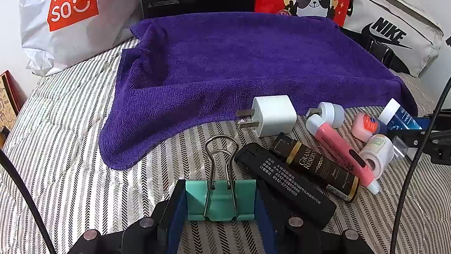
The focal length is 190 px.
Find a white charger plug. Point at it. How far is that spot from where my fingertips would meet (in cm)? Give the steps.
Where the fingertips would meet: at (219, 187), depth ≈ 13.1 cm
White charger plug: at (273, 115), depth ≈ 13.8 cm
Forward = object depth - fingertip depth = 13.8 - 13.1 = 0.7 cm
Right of the fingertips ≈ 3.9 cm
Down from the fingertips ≈ -5.1 cm
Distance = √(forward² + right² + down²) = √(0.7² + 3.9² + (-5.1)²) = 6.5 cm
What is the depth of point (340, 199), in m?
0.12
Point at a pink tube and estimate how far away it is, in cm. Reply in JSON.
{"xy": [346, 156], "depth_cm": 12.8}
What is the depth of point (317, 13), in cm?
30.7
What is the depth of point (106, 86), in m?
0.20
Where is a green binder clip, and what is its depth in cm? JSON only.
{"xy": [211, 200], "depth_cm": 10.9}
